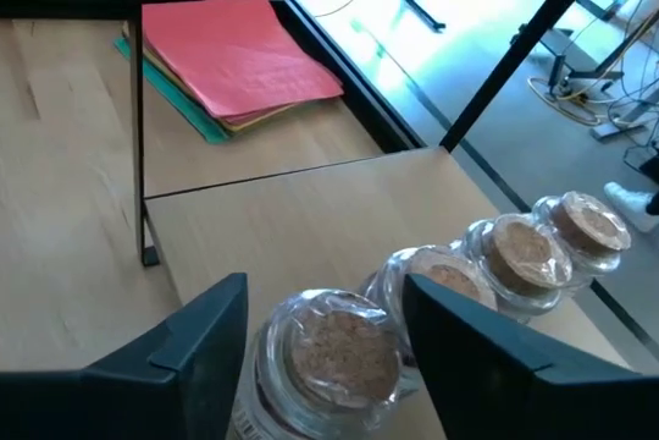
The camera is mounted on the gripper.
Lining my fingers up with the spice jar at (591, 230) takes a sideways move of 10.8 cm to the right.
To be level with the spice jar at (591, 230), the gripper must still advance 4.8 cm.
